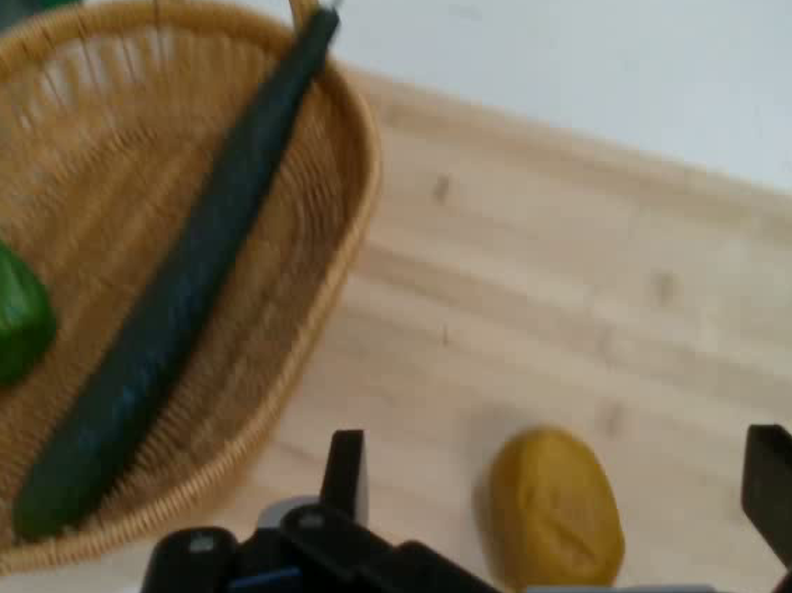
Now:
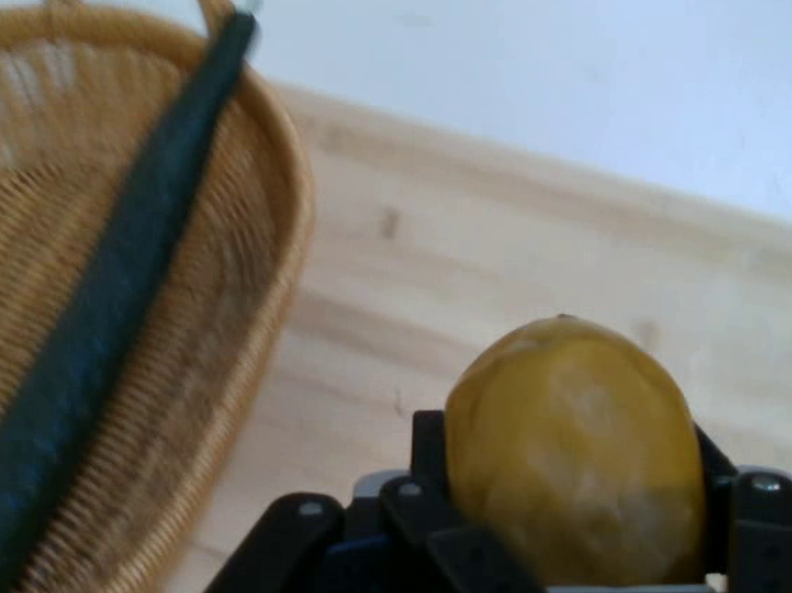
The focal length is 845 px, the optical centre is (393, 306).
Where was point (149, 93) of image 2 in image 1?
[235, 71]
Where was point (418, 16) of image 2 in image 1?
[468, 9]
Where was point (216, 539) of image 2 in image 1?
[293, 438]
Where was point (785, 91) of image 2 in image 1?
out of view
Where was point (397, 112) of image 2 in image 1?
[448, 93]
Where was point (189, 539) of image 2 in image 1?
[269, 438]
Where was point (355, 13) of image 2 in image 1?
[412, 6]
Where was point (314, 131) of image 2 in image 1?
[375, 108]
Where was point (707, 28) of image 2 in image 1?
[730, 24]
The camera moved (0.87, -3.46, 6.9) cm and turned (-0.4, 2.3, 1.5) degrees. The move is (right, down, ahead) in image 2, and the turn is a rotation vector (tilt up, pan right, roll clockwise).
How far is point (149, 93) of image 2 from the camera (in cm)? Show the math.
Match in image 1: (235, 71)
Lens distortion: small
With the camera's turn undone = (235, 71) rotated by (0.4, -2.3, -1.5) degrees = (193, 67)
Disparity in x = 193 - 149 = 44 px
Pixels from centre = 193 - 393 = -200 px
Depth = (focal length × move right - pixels from centre × move ahead) / disparity = (845 × 0.87 - (-200) × 6.9) / 44 = (735.15 - (-1380)) / 44 = 2115.15 / 44 = 48.1 cm
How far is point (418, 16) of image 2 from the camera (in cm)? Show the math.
Match in image 1: (468, 9)
Lens distortion: small
With the camera's turn undone = (468, 9) rotated by (0.4, -2.3, -1.5) degrees = (426, 2)
Disparity in y = 2 - 16 = -14 px
Pixels from centre = 2 - 306 = -304 px
Depth = (focal length × move down - pixels from centre × move ahead) / disparity = (845 × (-3.46) - (-304) × 6.9) / (-14) = (-2923.7 - (-2097.6)) / (-14) = -826.1 / (-14) = 59.0 cm
